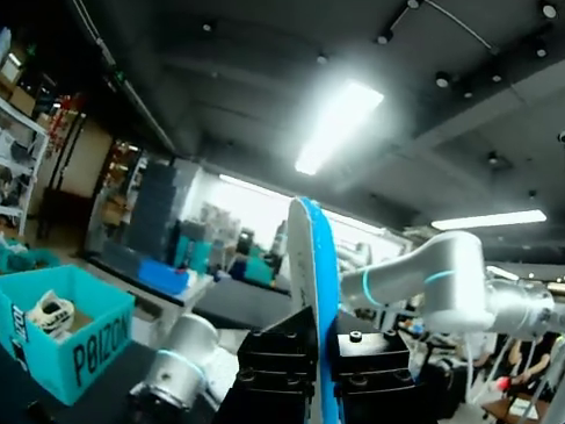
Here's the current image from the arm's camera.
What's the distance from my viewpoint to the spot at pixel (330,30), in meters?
Depth: 1.608 m.
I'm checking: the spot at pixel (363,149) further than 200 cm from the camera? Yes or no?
Yes
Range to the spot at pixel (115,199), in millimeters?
The depth is 3325 mm.
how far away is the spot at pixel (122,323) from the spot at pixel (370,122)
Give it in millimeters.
2774 mm
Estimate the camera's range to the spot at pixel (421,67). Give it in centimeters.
Estimated at 155.0 cm.
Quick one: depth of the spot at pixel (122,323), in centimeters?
Depth: 57.4 cm.
